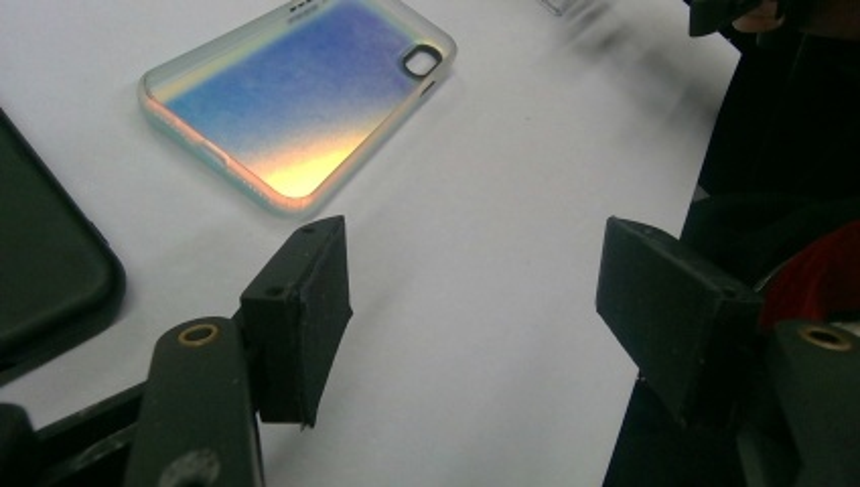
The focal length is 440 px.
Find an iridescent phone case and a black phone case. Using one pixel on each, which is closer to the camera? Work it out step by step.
Iridescent phone case: pixel (295, 100), depth ~ 19.0 cm
Black phone case: pixel (47, 274), depth ~ 11.4 cm
Depths: 11.4 < 19.0
Answer: black phone case
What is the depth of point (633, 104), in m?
0.319
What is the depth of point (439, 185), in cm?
20.1
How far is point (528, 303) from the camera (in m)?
0.191
